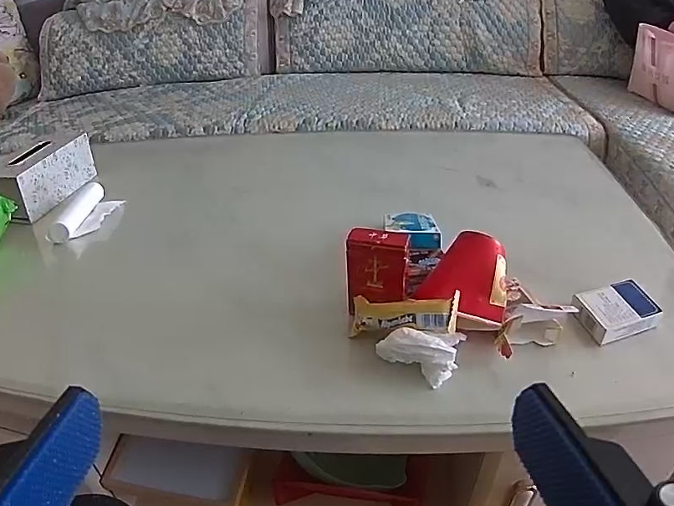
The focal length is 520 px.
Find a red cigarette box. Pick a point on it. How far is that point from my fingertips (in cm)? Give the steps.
Where the fingertips would meet: pixel (303, 378), depth ≈ 13.1 cm
Red cigarette box: pixel (378, 257), depth ≈ 47.3 cm
Forward = object depth - fingertip depth = 47.3 - 13.1 = 34.2 cm
Right of the fingertips ≈ 6.9 cm
Down from the fingertips ≈ -2.3 cm
Distance = sqrt(forward^2 + right^2 + down^2) = sqrt(34.2^2 + 6.9^2 + (-2.3)^2) = 35.0 cm
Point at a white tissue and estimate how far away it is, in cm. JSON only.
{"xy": [405, 344], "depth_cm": 42.9}
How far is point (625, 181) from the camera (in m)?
1.051
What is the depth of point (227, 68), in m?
1.711
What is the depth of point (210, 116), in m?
1.339
